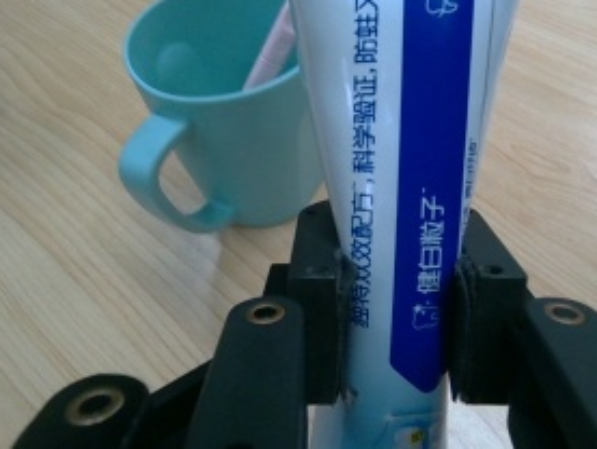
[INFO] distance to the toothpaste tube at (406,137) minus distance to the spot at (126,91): -27.0 cm.
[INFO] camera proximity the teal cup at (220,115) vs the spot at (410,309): The spot at (410,309).
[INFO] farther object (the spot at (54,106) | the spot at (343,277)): The spot at (54,106).
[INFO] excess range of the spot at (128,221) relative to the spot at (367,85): 20.8 cm.
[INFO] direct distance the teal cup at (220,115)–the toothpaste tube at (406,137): 12.4 cm.
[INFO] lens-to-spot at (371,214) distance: 7.5 cm.
